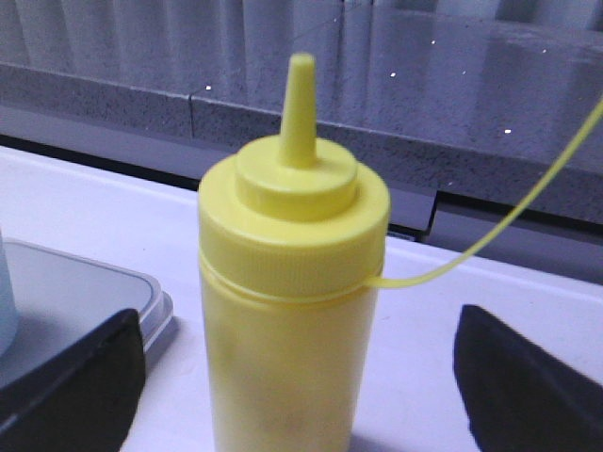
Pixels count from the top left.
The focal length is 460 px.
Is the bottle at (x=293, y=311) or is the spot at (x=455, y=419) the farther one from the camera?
Of the bottle at (x=293, y=311) and the spot at (x=455, y=419), the one farther from the camera is the spot at (x=455, y=419).
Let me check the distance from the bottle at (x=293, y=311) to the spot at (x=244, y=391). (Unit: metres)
The bottle at (x=293, y=311) and the spot at (x=244, y=391) are 0.044 m apart.
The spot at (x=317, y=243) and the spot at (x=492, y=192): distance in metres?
The actual distance between the spot at (x=317, y=243) and the spot at (x=492, y=192) is close to 0.276 m.
